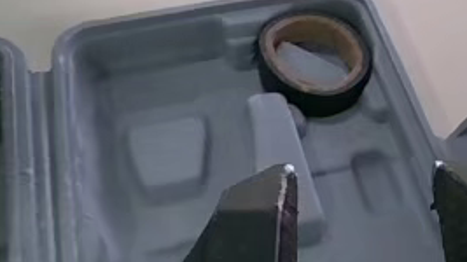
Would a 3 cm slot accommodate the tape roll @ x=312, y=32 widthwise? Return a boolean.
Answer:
False
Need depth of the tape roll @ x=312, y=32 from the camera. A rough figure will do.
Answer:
It's 26 cm away.
